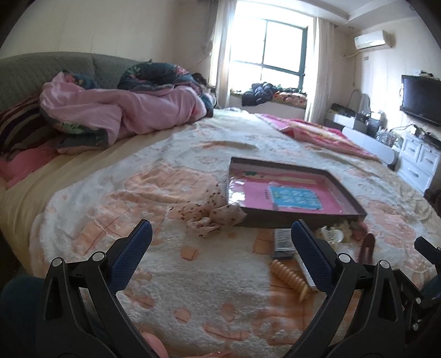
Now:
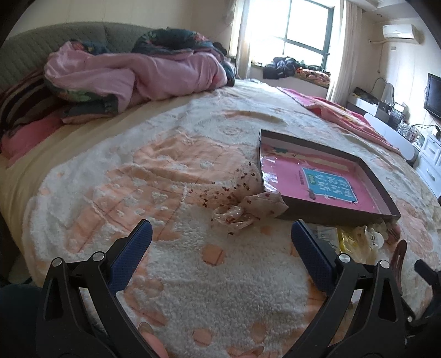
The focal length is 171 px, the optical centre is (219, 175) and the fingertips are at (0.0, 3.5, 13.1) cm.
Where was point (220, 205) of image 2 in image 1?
[194, 217]
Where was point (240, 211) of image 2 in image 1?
[208, 220]
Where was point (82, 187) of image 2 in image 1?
[84, 207]
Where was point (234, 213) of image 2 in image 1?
[203, 221]
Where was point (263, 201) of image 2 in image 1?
[225, 211]
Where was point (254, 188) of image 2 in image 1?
[220, 203]
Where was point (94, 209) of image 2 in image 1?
[96, 223]
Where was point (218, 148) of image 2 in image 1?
[195, 175]
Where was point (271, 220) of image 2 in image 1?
[236, 227]
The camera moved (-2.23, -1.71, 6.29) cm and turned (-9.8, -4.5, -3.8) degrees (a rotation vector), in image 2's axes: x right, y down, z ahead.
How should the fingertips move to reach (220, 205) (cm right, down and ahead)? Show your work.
Match in image 1: (194, 217)
Lens distortion: too large to triangulate
Estimated depth ≈ 19.7 cm
Right of the camera = (x - centre x) × depth / focal length = (220 - 219) × 19.7 / 171 = 0.1 cm
Down from the camera = (y - centre y) × depth / focal length = (205 - 175) × 19.7 / 171 = 3.5 cm
From the fingertips = (right, down, depth) - fingertips = (0.1, 3.5, 19.7) - (0.0, 3.5, 13.1) = (0.1, 0.0, 6.6) cm
Would the fingertips close on that exact spot? no
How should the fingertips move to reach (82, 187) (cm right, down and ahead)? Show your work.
Match in image 1: (84, 207)
Lens distortion: too large to triangulate
Estimated depth ≈ 19.8 cm
Right of the camera ≈ -21.1 cm
Down from the camera ≈ 1.8 cm
From the fingertips = (right, down, depth) - fingertips = (-21.1, 1.8, 19.8) - (0.0, 3.5, 13.1) = (-21.1, -1.7, 6.7) cm
Would the fingertips close on that exact spot? no
